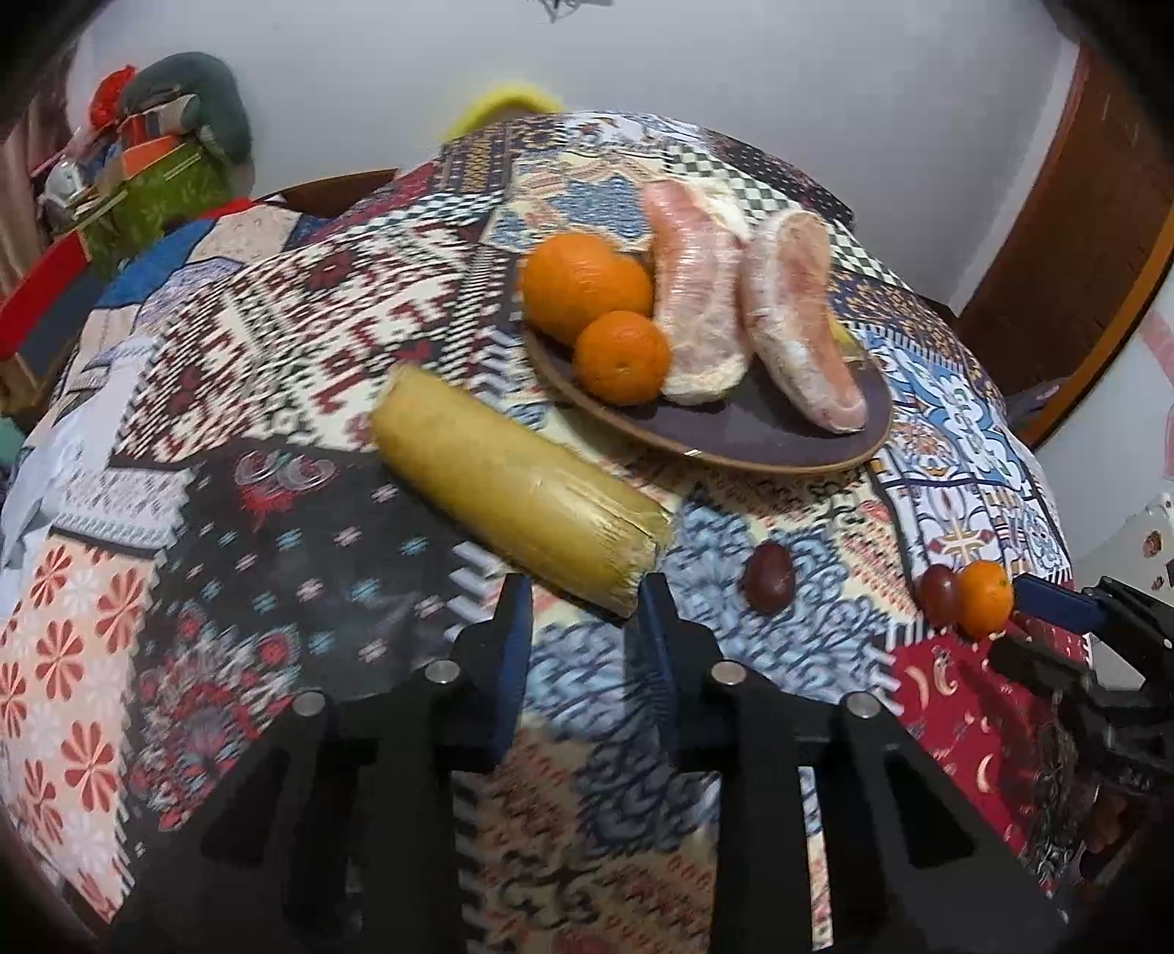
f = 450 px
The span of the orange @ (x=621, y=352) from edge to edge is 3.5 cm.
